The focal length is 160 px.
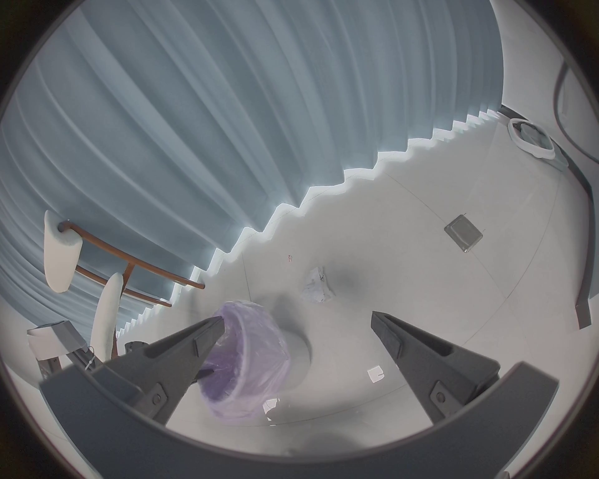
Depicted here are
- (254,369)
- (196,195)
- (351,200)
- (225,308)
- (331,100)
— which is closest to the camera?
(254,369)

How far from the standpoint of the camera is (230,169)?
53.5 centimetres

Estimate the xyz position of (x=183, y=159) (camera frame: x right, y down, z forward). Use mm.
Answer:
(-390, -273, 442)

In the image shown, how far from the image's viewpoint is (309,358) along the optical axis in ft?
1.424

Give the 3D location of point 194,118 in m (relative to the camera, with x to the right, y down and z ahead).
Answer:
(-0.322, -0.374, 0.370)

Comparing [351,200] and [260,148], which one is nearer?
[260,148]

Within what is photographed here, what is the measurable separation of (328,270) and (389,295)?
221 millimetres

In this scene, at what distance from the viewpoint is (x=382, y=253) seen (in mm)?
515

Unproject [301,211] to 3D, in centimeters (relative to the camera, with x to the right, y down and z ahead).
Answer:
(1.2, -13.5, 76.2)

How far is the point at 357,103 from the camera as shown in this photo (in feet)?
1.484

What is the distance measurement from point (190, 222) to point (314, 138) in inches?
22.51

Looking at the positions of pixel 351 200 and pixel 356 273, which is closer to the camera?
pixel 356 273

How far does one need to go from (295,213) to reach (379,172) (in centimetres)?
45.5

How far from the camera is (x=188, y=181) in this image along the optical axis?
0.520 metres

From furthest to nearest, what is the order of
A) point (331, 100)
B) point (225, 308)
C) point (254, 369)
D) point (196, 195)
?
point (196, 195), point (331, 100), point (225, 308), point (254, 369)

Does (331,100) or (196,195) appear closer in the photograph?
(331,100)

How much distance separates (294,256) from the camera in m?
0.650

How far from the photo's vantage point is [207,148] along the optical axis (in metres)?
0.442

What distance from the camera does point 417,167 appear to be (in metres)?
0.617

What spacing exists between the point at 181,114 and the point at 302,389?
90.6 cm

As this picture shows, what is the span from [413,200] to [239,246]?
0.835 m

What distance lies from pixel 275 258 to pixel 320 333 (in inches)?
13.87

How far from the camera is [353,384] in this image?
347mm
